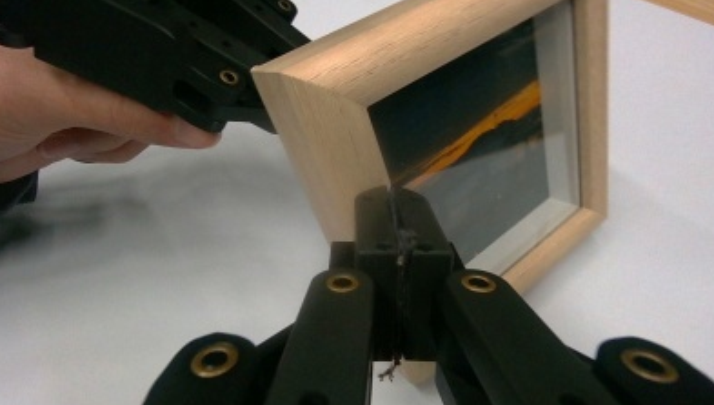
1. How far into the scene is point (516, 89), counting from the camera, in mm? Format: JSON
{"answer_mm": 144}
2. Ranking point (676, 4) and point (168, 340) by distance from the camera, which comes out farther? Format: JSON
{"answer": "point (676, 4)"}
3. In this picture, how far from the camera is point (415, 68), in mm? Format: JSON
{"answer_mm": 97}
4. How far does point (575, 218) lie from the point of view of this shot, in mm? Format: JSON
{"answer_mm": 178}
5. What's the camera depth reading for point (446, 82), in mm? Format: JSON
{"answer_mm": 115}
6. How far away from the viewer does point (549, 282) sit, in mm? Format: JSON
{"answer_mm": 181}
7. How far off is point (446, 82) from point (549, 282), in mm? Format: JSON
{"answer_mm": 115}
